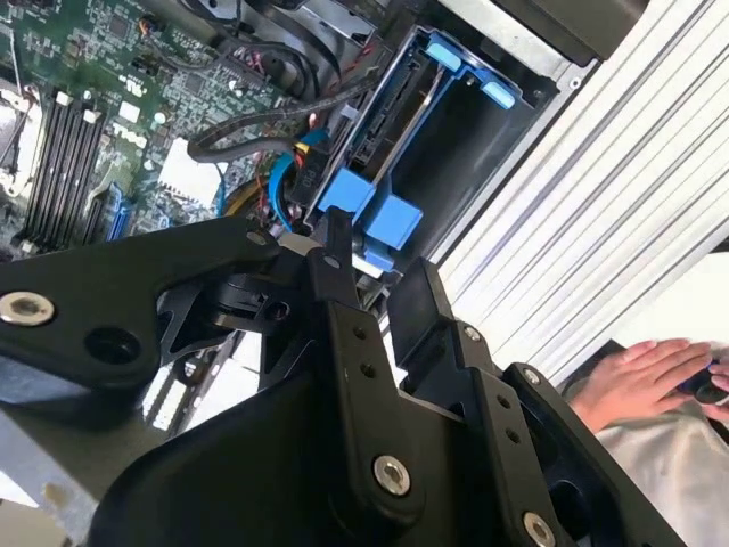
how far between pixel x=108, y=84 and pixel x=209, y=17
I need it in centimeters. Digits only.
9.3

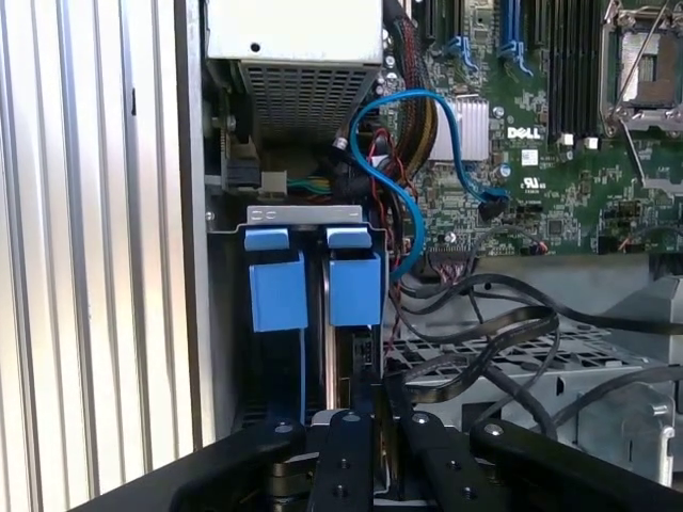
how far between pixel x=433, y=139 and pixel x=439, y=208
I need it in centimeters. Digits only.
7.6

